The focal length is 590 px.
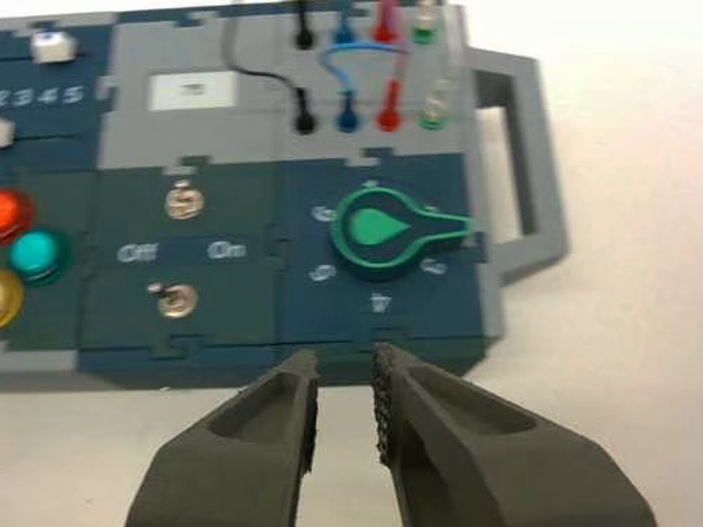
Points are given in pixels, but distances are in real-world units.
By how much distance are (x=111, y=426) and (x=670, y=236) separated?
0.37 meters

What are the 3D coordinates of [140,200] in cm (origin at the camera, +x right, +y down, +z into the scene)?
(-11.3, -3.4, 30.8)

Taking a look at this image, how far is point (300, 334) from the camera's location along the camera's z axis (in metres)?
0.29

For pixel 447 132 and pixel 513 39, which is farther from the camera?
pixel 513 39

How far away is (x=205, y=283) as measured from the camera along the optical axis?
293 millimetres

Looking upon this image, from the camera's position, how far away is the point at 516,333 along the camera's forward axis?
0.37 m

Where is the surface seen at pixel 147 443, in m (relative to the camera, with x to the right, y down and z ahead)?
(-0.121, 0.107, 0.339)

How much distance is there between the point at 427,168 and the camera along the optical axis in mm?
315

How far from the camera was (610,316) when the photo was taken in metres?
0.37

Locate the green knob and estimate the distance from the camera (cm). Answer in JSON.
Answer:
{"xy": [377, 232], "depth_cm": 28.4}

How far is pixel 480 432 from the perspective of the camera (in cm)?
9.3

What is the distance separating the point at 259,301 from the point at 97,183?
0.11 meters

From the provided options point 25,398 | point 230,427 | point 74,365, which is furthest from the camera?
point 25,398

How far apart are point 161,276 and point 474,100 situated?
0.19 m

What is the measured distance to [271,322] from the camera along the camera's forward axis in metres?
0.29

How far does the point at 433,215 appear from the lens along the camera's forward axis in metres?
0.28

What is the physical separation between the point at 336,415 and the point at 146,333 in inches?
4.86

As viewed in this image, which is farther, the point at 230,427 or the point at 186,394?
the point at 186,394
